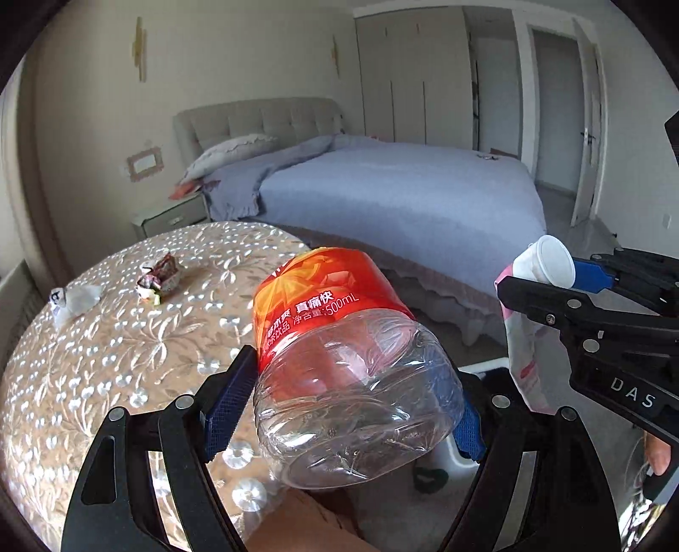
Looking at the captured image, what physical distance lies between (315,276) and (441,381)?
0.061m

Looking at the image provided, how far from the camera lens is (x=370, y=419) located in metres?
0.070

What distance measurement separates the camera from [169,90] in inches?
45.69

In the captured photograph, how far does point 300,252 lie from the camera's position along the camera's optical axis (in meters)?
0.387

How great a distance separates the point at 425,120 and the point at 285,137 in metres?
1.810

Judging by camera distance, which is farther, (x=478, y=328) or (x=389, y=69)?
(x=389, y=69)

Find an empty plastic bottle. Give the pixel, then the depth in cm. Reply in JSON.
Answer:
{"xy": [340, 361], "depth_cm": 8.0}

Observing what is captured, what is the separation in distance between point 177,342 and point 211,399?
0.730 feet

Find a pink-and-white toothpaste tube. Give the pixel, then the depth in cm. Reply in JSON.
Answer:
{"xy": [526, 340], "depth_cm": 10.9}

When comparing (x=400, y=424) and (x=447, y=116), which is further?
(x=447, y=116)

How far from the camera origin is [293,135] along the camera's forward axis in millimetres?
2114

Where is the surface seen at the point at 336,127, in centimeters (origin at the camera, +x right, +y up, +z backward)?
(-5.4, 174.1, -253.2)

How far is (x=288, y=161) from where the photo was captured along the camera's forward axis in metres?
1.346

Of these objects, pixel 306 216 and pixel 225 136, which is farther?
pixel 225 136

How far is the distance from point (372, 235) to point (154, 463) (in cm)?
86.6

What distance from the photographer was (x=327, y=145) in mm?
1870

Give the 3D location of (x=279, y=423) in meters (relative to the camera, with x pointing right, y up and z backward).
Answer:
(-0.019, -0.043, -0.072)

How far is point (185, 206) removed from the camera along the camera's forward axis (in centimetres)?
136.0

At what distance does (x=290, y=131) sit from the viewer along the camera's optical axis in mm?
2076

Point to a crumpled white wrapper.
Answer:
(72, 299)

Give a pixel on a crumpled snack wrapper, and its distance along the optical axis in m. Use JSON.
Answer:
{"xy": [159, 278], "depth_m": 0.292}
